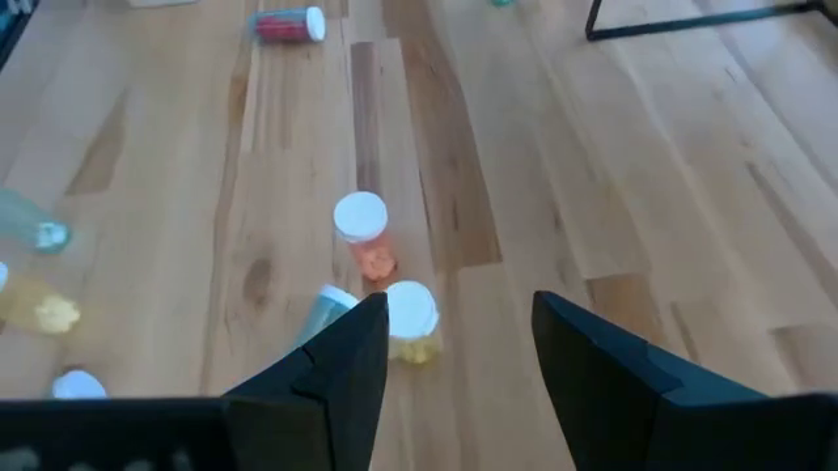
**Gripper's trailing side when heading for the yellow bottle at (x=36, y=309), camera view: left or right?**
right

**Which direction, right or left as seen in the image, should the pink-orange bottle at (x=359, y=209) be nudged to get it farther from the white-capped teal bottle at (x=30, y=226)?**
right

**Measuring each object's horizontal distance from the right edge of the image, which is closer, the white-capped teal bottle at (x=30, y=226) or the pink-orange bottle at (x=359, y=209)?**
the pink-orange bottle

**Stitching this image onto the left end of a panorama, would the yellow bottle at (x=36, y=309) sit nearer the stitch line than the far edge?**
no

